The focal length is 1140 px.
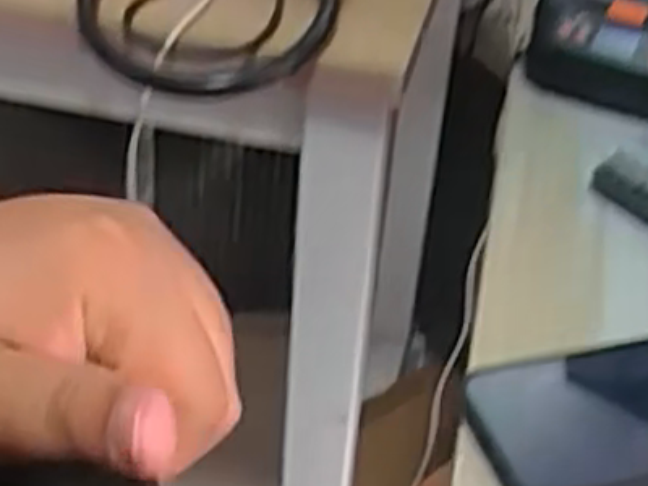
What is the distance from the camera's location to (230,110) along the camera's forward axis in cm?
66.5

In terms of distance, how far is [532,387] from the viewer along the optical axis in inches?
17.72

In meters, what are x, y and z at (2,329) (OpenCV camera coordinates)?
(-0.074, 0.020, 0.262)

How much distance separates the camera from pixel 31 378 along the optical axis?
25.3 cm

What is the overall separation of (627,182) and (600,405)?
154mm

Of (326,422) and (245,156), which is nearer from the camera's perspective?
(245,156)

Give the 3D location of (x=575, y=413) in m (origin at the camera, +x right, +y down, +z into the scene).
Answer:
(0.097, 0.066, 0.439)

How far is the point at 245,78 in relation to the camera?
634 millimetres

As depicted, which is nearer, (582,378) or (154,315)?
(154,315)

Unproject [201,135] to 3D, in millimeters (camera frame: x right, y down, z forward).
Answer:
(-75, -66, 706)

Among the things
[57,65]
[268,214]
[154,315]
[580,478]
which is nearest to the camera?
[154,315]

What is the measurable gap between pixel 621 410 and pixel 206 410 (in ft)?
0.711

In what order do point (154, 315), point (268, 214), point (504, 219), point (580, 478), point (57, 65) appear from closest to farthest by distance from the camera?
point (154, 315) → point (580, 478) → point (504, 219) → point (57, 65) → point (268, 214)

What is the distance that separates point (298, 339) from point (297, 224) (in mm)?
107

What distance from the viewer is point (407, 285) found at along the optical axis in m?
1.339

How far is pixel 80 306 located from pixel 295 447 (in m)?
0.644

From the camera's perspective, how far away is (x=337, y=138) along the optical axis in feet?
2.253

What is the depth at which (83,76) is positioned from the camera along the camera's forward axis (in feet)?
2.242

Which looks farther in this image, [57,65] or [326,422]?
[326,422]

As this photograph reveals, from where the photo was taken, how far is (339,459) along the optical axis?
88.0cm

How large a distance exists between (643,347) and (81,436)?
0.290 m

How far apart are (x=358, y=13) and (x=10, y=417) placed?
1.686 feet

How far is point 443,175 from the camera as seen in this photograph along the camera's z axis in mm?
1380
